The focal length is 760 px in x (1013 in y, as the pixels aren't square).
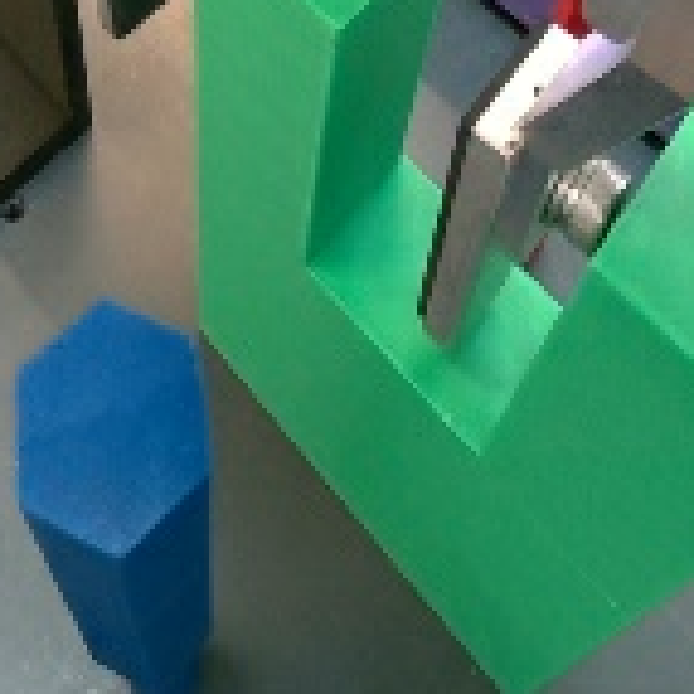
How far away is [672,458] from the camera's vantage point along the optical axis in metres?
0.10

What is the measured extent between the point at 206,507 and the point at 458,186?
58 mm

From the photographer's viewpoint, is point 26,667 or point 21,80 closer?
point 26,667

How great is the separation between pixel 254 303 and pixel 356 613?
5.8 cm

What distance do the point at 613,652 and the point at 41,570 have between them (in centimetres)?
13.1

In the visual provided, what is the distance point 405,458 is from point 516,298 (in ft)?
0.10

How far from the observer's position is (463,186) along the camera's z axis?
0.390 ft

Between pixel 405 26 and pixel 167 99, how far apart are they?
4.71 inches

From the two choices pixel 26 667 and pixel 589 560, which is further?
pixel 26 667

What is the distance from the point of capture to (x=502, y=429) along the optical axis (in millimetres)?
126

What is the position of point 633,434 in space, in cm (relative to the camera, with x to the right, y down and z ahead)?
(3.7, 0.8, 10.6)

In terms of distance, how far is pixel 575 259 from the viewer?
0.728ft

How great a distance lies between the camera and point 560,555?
0.436 feet

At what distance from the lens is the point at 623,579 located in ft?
0.41

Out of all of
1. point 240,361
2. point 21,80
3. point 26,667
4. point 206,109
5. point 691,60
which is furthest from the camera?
point 21,80

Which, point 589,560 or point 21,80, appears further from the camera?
point 21,80

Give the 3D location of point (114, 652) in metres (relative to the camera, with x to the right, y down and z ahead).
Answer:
(-0.034, 0.034, 0.109)

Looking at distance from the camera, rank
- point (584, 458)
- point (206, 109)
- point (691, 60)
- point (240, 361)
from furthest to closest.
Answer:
point (240, 361) → point (206, 109) → point (584, 458) → point (691, 60)

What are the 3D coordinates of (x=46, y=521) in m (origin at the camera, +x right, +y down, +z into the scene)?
(-0.030, 0.013, 0.073)

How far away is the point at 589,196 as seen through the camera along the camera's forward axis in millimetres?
119

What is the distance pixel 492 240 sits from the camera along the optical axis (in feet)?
0.40

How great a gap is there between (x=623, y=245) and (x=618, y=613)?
53mm

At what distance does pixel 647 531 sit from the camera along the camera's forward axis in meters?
0.11
